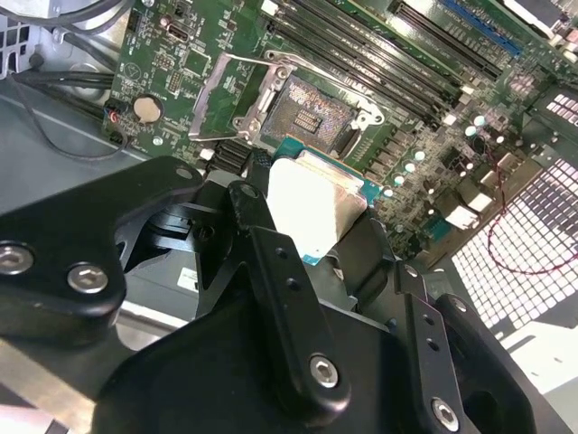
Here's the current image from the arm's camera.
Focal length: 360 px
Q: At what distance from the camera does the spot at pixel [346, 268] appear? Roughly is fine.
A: Close to 14 cm.
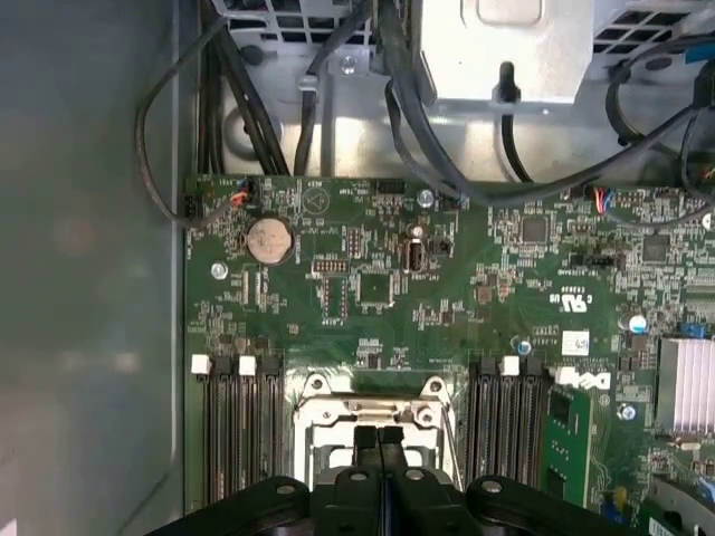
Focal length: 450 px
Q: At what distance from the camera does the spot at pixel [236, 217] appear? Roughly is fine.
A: Close to 20 cm.
